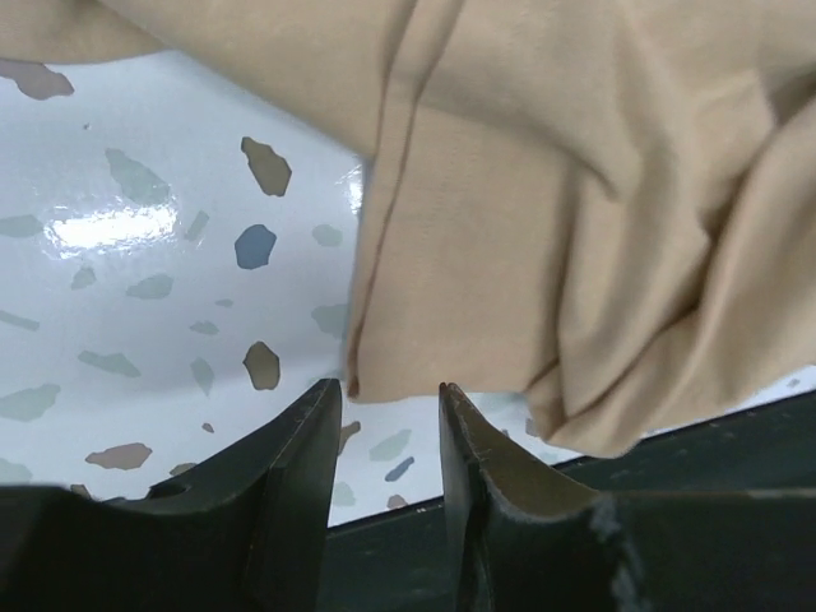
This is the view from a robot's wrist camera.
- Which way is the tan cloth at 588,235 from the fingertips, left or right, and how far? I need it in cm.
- right 6.9cm
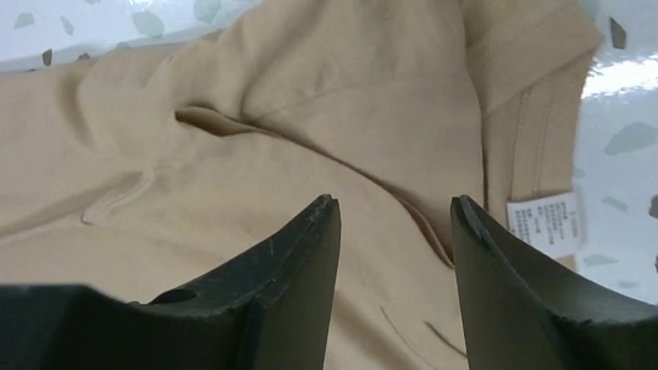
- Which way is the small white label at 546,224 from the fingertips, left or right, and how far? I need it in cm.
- right 6.7cm
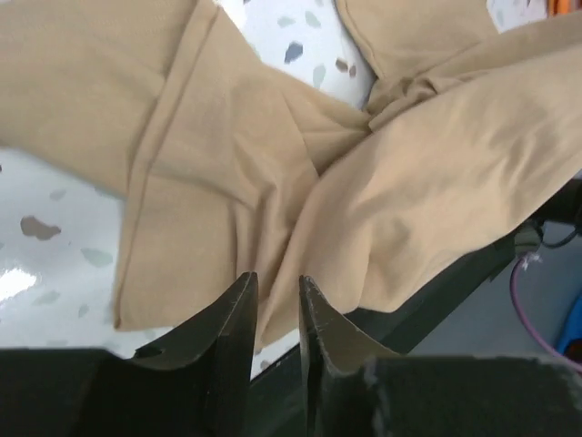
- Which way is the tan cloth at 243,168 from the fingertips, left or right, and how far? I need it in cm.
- left 2.9cm
